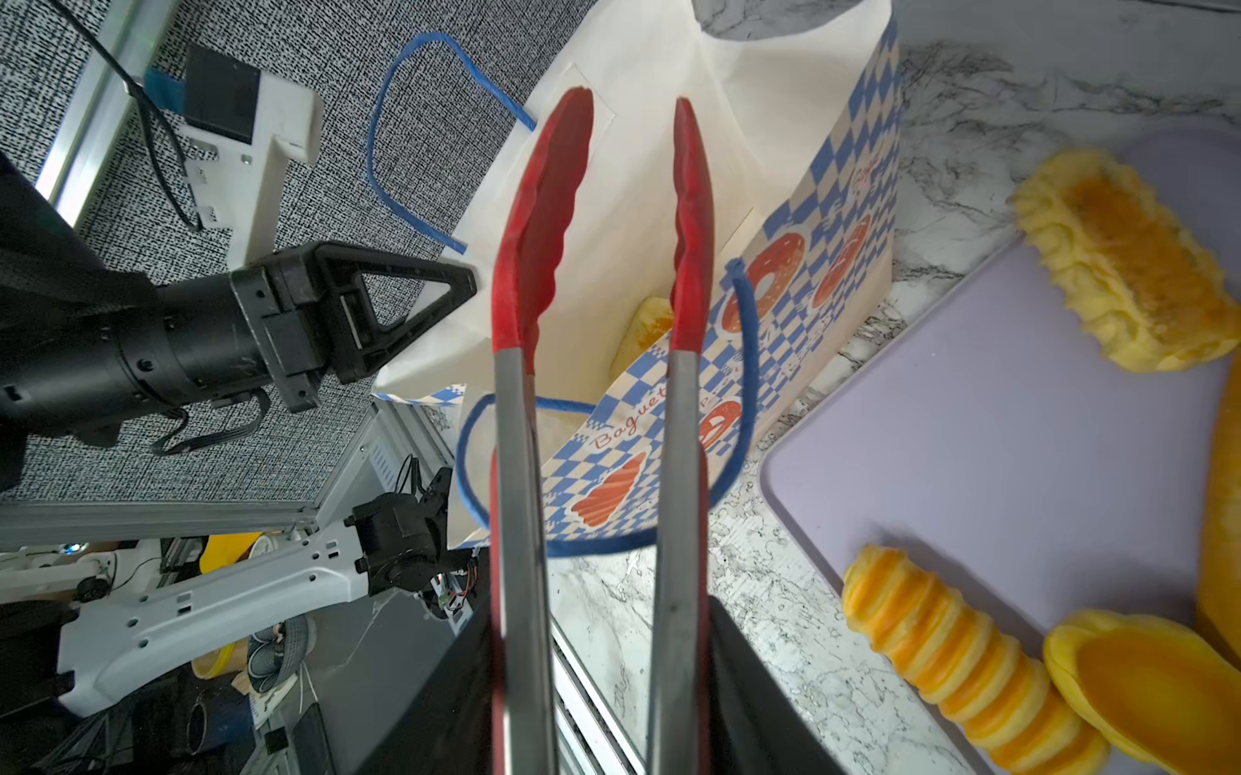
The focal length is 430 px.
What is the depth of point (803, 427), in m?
0.381
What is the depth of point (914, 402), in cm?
34.5
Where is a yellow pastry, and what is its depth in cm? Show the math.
Pixel: (963, 663)
Edge pixels: (938, 706), (1003, 635)
Size in the image = √((1003 - 938)² + (706 - 635)²) = 96 px
True size ≈ 5.9 cm
Distance from the camera = focal length · true size / size in the image = 430 · 5.9 / 96 = 26.4 cm
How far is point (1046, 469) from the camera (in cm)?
29.9
